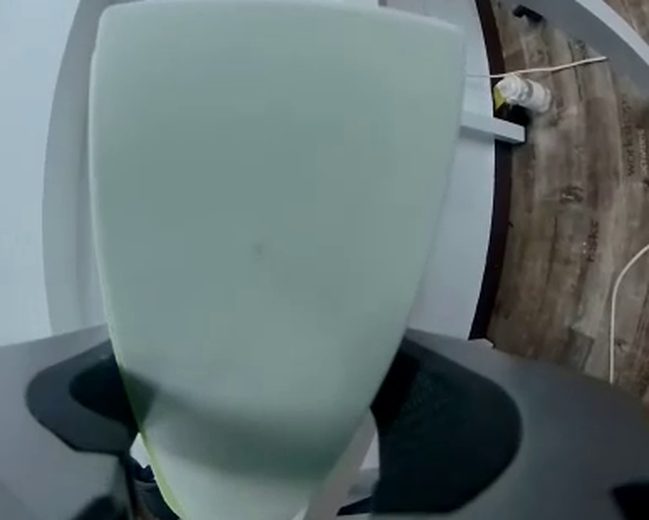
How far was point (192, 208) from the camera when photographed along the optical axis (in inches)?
1.93

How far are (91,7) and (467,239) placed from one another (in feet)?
4.647

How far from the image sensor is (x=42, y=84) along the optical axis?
342 millimetres

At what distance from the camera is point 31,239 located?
46.8 cm

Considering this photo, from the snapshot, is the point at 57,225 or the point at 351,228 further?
the point at 57,225

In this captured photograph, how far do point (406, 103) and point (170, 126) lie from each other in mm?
56

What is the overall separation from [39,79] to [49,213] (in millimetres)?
457

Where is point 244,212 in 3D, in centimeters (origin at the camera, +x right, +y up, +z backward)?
(-1.7, 1.0, -5.2)

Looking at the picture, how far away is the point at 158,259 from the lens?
0.051 meters

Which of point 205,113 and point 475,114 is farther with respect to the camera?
point 475,114

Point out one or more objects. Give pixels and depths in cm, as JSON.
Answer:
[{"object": "folder", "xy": [265, 228], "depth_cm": 5.4}]

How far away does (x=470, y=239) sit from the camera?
79.7 centimetres

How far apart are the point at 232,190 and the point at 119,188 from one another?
1.05 inches

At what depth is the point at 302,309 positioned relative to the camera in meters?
0.063

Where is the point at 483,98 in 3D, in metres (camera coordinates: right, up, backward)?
(0.523, 0.459, -0.650)

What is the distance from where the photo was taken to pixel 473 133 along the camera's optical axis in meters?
0.692

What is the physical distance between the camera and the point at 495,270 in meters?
0.876
